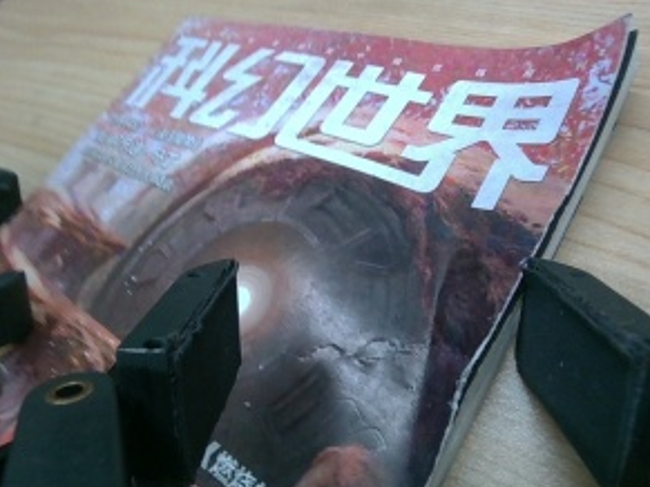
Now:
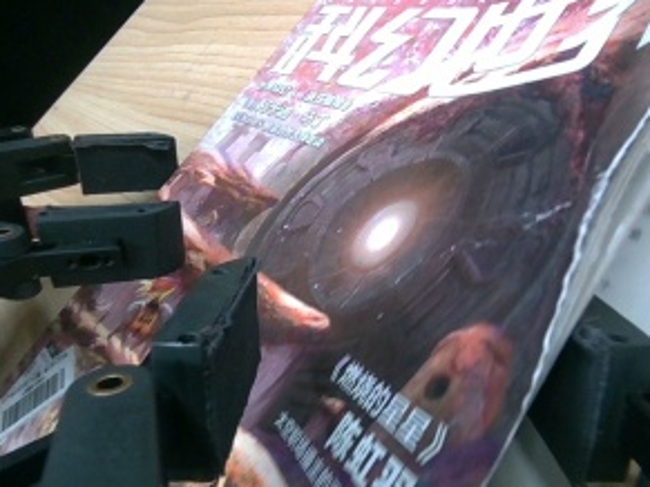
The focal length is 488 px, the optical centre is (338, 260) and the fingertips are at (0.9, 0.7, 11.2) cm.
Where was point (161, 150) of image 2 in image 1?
[1, 189]
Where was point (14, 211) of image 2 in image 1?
out of view
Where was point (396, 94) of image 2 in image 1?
[244, 137]
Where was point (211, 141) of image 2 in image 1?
[57, 177]
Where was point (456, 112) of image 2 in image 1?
[304, 175]
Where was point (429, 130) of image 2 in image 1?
[276, 186]
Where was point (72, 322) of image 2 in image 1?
out of view
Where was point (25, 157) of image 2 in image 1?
out of view
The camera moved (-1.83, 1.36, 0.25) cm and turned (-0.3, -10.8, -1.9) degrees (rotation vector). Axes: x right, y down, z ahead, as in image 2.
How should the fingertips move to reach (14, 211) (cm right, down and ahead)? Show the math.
Match in image 1: out of view, so can't triangulate
Depth: about 19.8 cm
Right of the camera: about -13.3 cm
Down from the camera: about -2.0 cm
From the fingertips = (right, down, depth) - fingertips = (-13.3, -2.0, 19.8) - (0.9, 0.7, 11.2) = (-14.2, -2.7, 8.6) cm
Is that point where the fingertips would close? no
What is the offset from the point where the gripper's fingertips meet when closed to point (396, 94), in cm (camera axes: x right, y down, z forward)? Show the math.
Match in image 1: (244, 137)
Lens distortion: small
With the camera's turn undone = (244, 137) rotated by (0.3, 10.8, 1.9) degrees = (341, 135)
Disparity in x = 341 - 396 = -55 px
Pixels from centre = 341 - 338 = 3 px
Depth = (focal length * move right - pixels from centre * move ahead) / disparity = (488 * (-1.83) - 3 * 0.25) / (-55) = (-893.04 - 0.75) / (-55) = -893.79 / (-55) = 16.3 cm
Right of the camera = (x - centre x) * depth / focal length = (396 - 338) * 16.3 / 488 = 1.9 cm
Down from the camera = (y - centre y) * depth / focal length = (94 - 260) * 16.3 / 488 = -5.5 cm
From the fingertips = (right, down, depth) - fingertips = (1.9, -5.5, 16.3) - (0.9, 0.7, 11.2) = (1.0, -6.2, 5.1) cm
Is that point where the fingertips would close? no
